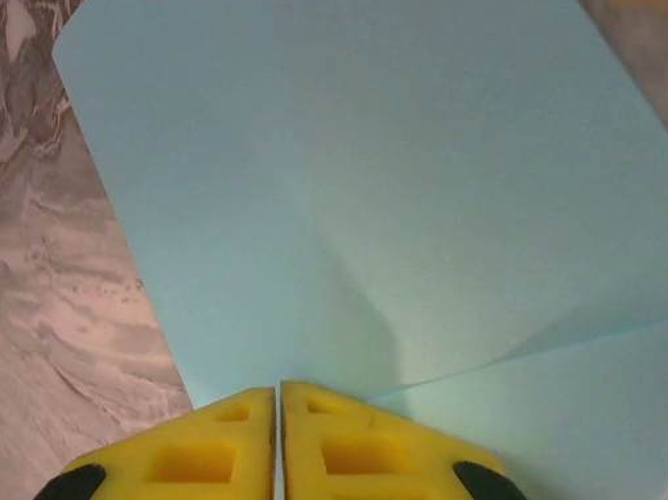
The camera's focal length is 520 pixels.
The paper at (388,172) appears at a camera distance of 3.0 inches.
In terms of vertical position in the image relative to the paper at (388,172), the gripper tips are further down.
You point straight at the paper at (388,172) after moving 0.6 inches right and 1.8 inches up.
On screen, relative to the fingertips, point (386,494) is lower.
